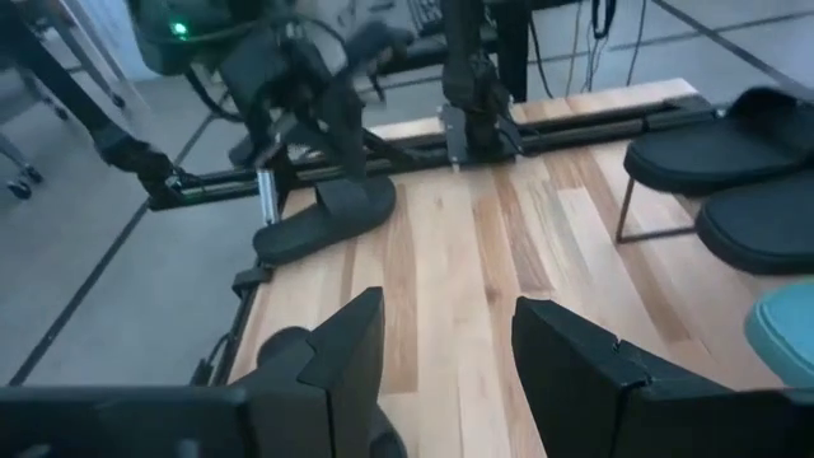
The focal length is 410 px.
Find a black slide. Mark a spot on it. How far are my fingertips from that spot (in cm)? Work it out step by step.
Where the fingertips would meet: at (448, 300), depth ≈ 10.9 cm
Black slide: at (354, 205), depth ≈ 62.4 cm
Forward = object depth - fingertip depth = 62.4 - 10.9 = 51.5 cm
Right of the fingertips ≈ -9.3 cm
Down from the fingertips ≈ -5.5 cm
Distance = sqrt(forward^2 + right^2 + down^2) = sqrt(51.5^2 + (-9.3)^2 + (-5.5)^2) = 52.6 cm
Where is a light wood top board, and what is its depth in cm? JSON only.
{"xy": [496, 234], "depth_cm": 59.3}
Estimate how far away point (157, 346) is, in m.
1.62
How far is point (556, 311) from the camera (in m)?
0.09
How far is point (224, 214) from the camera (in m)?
2.21
